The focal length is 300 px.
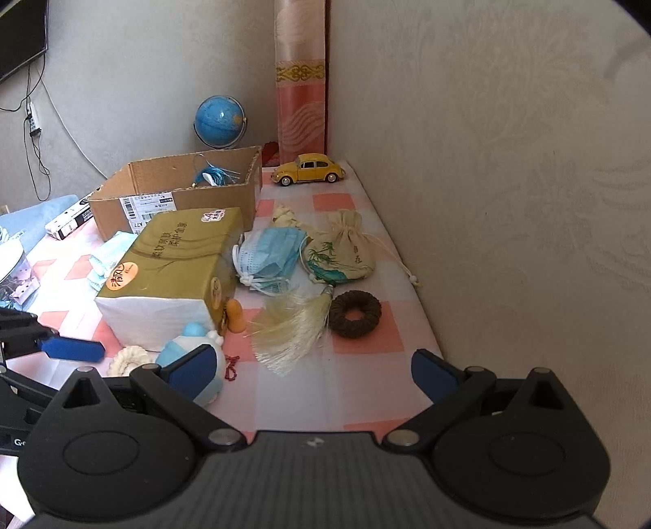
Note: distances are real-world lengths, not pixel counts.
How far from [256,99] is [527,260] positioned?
1281mm

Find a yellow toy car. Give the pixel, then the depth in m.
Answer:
(309, 168), 0.462 m

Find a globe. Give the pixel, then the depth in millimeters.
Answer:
[220,120], 965 millimeters

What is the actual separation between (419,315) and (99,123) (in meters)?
1.559

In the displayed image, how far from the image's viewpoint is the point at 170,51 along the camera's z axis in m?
0.892

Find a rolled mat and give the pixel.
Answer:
[300, 77]

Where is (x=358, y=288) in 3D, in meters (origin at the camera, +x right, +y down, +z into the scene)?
(0.038, 0.009, 0.276)

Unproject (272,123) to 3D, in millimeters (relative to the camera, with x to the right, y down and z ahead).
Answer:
(-191, -674, 1178)

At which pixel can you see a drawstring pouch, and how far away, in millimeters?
(339,254), 297 millimeters

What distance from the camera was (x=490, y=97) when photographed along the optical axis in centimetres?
13.5

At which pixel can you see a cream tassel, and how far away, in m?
(289,326), 0.238 m

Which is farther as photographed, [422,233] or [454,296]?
[422,233]

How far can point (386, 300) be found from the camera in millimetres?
264

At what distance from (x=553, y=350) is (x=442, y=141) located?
0.173 metres

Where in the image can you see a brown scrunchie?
(355,314)

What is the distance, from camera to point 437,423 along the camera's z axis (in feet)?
0.198

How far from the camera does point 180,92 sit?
1023mm

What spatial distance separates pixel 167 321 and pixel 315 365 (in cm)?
11.1

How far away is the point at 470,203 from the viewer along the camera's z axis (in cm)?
18.0

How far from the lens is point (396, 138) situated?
305 mm

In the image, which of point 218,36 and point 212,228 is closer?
point 212,228

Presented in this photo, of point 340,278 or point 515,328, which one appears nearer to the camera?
point 515,328

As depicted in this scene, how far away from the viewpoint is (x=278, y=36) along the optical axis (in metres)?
0.645
